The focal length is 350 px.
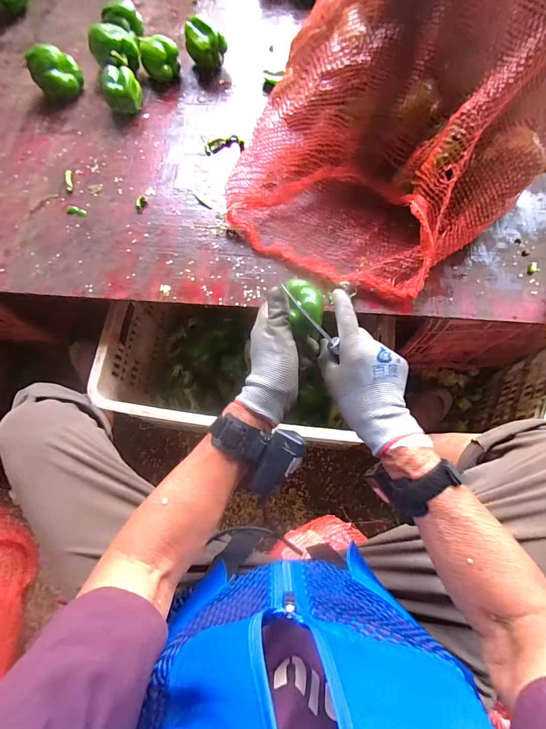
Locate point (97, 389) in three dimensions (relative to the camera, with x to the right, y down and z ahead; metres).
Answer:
(-0.298, 0.043, 0.602)

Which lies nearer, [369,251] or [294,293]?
[294,293]

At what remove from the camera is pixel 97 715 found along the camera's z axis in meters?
0.175

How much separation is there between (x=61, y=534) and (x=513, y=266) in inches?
29.62

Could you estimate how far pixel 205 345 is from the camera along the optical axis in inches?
35.14

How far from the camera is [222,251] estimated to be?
0.600m

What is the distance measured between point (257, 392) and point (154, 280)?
33.0 centimetres

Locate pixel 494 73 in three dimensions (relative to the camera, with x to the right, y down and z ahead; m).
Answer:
(0.278, -0.364, 0.444)

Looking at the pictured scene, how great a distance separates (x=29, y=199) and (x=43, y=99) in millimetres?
246

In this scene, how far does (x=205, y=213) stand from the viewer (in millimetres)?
625

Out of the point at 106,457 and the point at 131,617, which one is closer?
the point at 131,617

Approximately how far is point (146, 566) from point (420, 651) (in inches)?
8.95

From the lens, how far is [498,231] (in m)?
0.600

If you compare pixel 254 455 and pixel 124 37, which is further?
pixel 124 37

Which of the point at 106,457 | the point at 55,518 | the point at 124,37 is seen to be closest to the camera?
the point at 55,518

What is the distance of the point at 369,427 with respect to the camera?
0.362 metres

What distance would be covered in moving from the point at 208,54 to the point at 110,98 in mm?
208

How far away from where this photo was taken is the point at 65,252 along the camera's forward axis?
60.5 cm

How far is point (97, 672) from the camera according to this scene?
0.184 meters

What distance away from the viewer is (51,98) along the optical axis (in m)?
0.702

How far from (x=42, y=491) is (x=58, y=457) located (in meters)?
0.042

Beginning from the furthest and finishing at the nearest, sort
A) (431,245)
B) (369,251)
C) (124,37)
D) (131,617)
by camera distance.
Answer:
(124,37)
(369,251)
(431,245)
(131,617)

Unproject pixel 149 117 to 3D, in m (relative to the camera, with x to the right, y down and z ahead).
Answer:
(-0.243, -0.484, 0.695)
